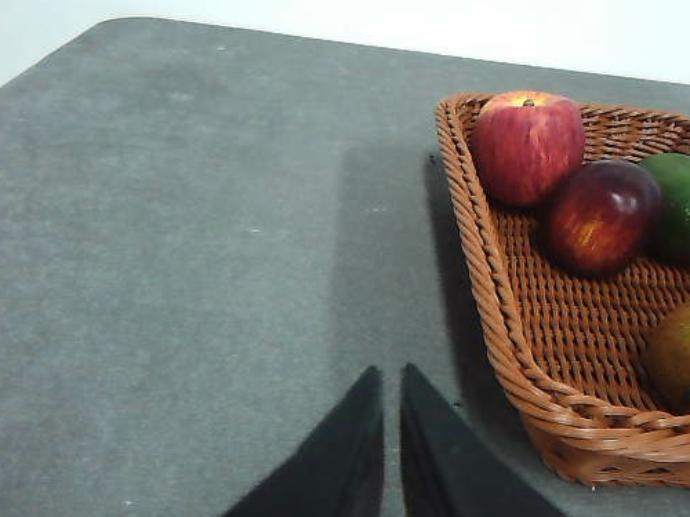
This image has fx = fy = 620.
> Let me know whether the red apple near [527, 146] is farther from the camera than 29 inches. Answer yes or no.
No
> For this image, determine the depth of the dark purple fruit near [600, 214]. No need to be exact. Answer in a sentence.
I'd say 13 inches.
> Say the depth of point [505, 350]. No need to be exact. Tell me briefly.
Roughly 8 inches.
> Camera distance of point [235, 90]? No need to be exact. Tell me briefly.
Roughly 22 inches.
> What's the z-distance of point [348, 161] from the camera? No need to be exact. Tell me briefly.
18 inches from the camera.
